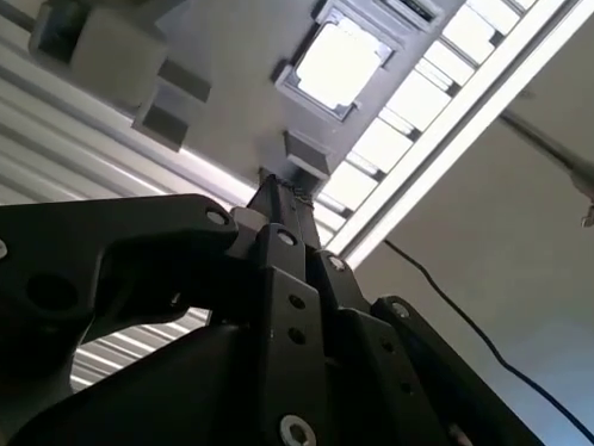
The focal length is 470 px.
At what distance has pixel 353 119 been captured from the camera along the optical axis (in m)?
0.330

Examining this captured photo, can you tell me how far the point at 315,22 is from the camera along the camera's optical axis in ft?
0.971

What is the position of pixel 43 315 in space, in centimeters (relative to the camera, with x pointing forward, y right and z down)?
(6.4, -3.6, 1.3)

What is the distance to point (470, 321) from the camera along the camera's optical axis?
158.9cm

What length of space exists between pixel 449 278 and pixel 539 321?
0.392 meters

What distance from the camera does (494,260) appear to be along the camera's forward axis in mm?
1469

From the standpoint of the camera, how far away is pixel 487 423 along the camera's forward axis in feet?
0.301

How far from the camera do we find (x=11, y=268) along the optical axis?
0.067m

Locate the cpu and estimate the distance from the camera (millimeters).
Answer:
(339,61), 296 millimeters

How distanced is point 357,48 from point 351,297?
0.218 meters

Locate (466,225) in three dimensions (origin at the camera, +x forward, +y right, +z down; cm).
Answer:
(139.5, 49.0, 0.8)

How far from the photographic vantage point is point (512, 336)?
1657mm

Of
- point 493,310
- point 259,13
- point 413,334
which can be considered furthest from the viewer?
point 493,310

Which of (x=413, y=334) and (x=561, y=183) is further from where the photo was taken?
(x=561, y=183)

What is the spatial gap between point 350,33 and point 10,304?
270 mm

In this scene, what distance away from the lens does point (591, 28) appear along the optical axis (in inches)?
44.47

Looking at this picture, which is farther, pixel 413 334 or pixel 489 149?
pixel 489 149

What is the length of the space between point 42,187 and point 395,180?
271mm
